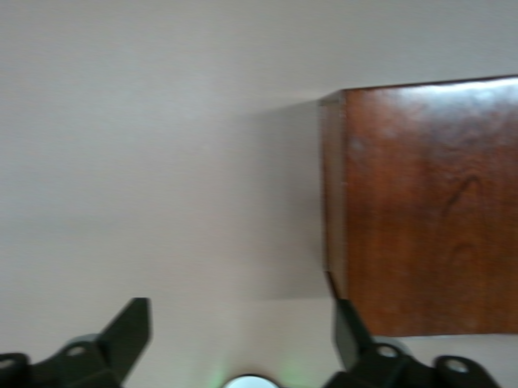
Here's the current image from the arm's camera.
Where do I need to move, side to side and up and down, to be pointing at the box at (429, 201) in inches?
right 8.7 inches; up 1.5 inches
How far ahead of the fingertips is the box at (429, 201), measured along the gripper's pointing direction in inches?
9.1 inches
